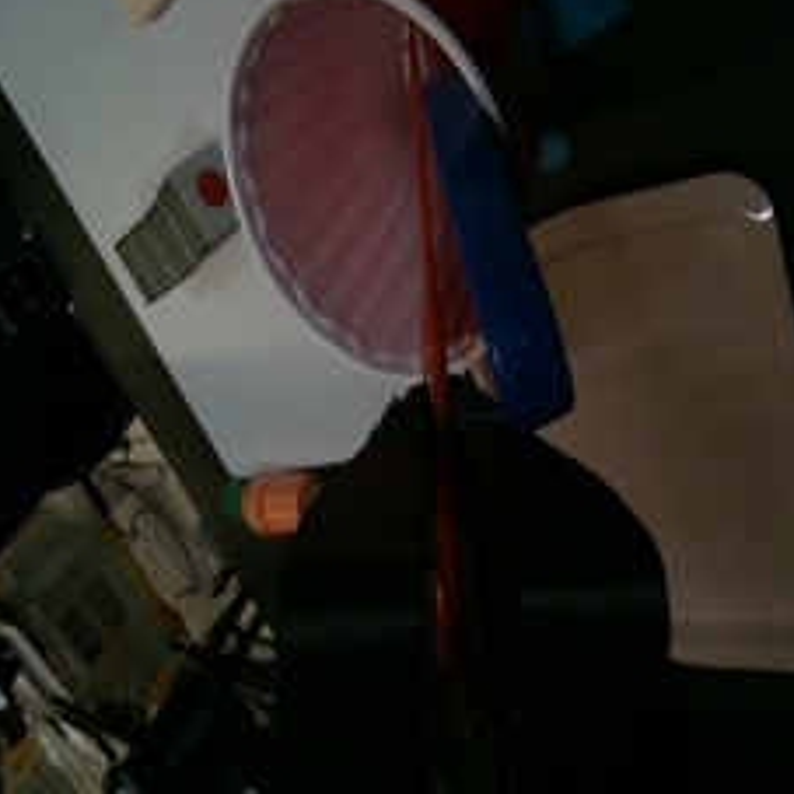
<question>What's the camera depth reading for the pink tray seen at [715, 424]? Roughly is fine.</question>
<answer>10 inches</answer>
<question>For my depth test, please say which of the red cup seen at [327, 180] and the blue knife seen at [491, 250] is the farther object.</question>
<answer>The red cup</answer>
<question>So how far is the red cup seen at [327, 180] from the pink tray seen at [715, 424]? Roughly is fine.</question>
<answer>8 inches</answer>
